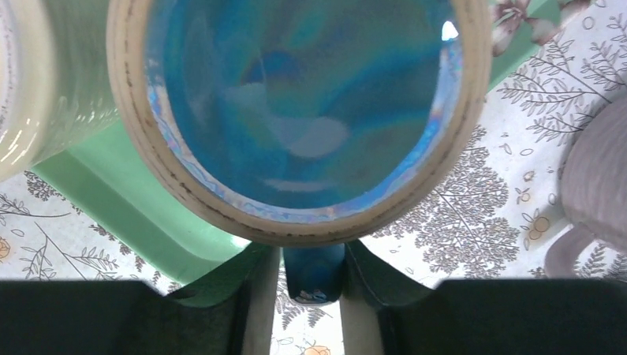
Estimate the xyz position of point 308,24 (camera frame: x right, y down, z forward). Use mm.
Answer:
(-1, -36, 80)

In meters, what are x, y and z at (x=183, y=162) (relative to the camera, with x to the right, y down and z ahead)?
(-0.034, -0.004, 0.088)

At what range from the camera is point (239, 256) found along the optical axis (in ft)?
0.336

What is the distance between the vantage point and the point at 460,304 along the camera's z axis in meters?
0.039

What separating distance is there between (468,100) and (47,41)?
0.115 meters

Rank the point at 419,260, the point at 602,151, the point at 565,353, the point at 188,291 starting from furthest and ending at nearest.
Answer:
1. the point at 419,260
2. the point at 602,151
3. the point at 188,291
4. the point at 565,353

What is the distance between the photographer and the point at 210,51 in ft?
0.266

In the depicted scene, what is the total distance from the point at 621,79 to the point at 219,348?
0.247 m

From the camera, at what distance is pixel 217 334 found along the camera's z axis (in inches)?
2.36

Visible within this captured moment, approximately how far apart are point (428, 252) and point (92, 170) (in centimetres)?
20.9

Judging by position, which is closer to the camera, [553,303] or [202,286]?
[553,303]

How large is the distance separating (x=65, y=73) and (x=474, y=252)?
0.231 metres

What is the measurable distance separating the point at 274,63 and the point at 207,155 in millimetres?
29

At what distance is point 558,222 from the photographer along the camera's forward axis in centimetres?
21.7

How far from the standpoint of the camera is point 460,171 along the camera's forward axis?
0.204m

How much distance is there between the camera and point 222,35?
8.0 cm

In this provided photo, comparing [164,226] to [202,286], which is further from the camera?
[164,226]

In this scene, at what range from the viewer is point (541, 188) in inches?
8.24

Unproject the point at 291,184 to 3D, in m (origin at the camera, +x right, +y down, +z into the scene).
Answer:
(-0.006, 0.002, 0.091)

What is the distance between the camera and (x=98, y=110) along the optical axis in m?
0.133

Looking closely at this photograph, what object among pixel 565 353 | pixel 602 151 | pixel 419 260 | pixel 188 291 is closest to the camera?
pixel 565 353

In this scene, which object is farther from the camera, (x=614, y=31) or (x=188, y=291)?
(x=614, y=31)
